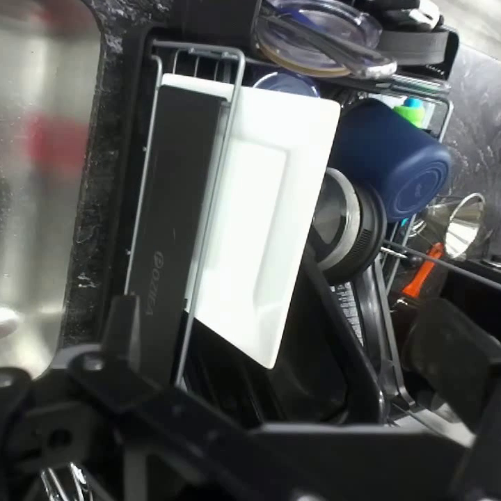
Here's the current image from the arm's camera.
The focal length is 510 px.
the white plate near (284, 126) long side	18.0cm
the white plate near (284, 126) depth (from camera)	32.8cm
